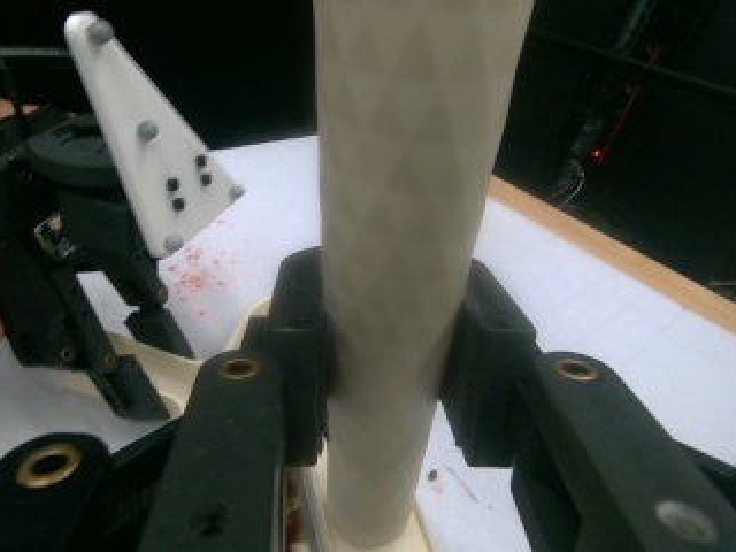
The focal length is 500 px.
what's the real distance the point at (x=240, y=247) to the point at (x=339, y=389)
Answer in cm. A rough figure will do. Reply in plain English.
The direct distance between the point at (x=240, y=247) and the point at (x=339, y=389) works out to 30 cm.

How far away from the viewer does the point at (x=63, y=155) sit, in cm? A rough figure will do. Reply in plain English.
Along the camera's viewing axis, the point at (x=63, y=155) is 16 cm out.

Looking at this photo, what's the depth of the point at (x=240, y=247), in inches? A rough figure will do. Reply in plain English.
The depth of the point at (x=240, y=247) is 15 in.

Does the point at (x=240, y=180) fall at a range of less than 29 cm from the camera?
no

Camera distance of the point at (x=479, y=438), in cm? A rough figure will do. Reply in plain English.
The depth of the point at (x=479, y=438) is 8 cm.

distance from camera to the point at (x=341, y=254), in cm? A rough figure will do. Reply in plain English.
From the lens, the point at (x=341, y=254) is about 7 cm away.

